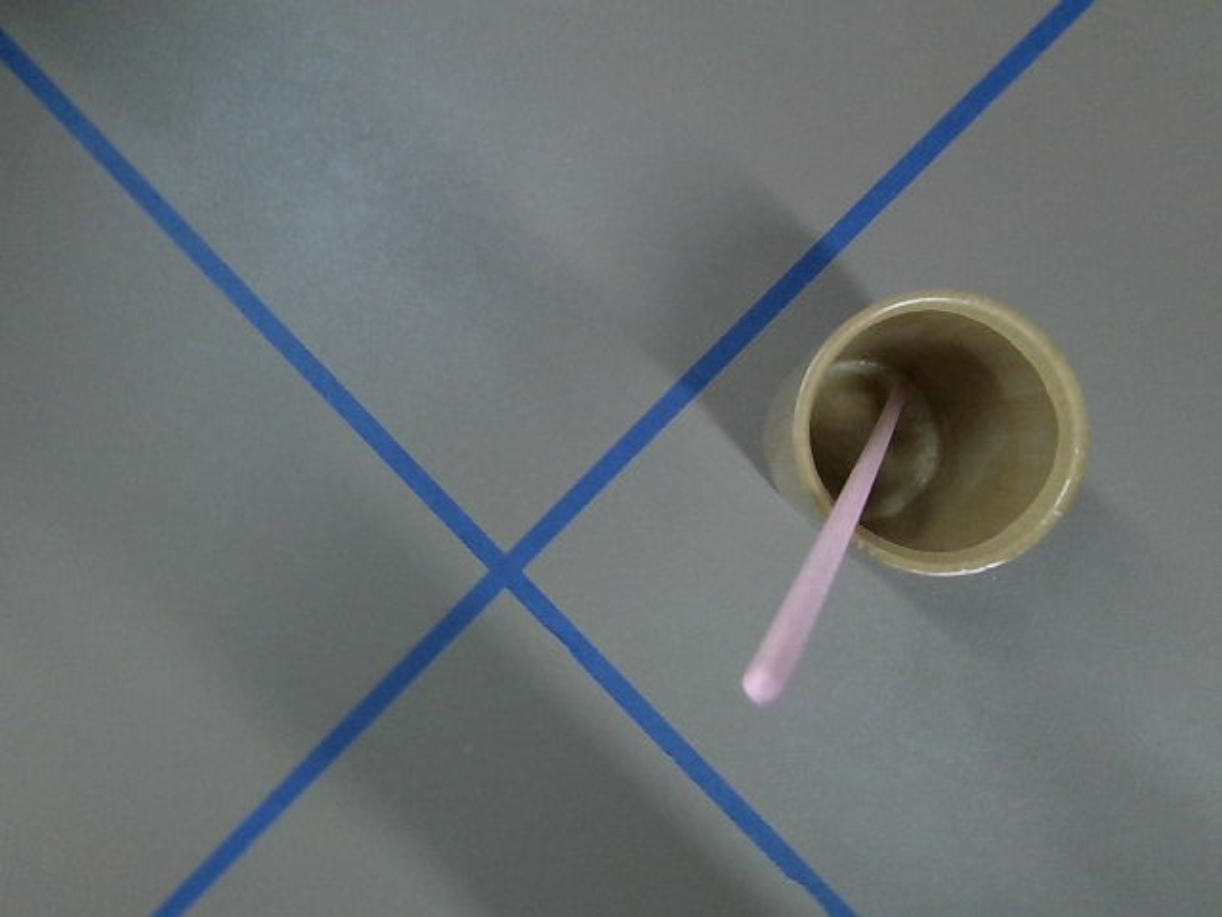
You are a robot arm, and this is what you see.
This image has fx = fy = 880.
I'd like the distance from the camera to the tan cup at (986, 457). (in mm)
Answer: It's 312 mm away.
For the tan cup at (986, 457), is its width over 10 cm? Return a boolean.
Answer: false
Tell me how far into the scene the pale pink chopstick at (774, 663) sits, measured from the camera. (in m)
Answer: The pale pink chopstick at (774, 663) sits about 0.18 m away.
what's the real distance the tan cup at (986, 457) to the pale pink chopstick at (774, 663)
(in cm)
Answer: Around 17 cm.
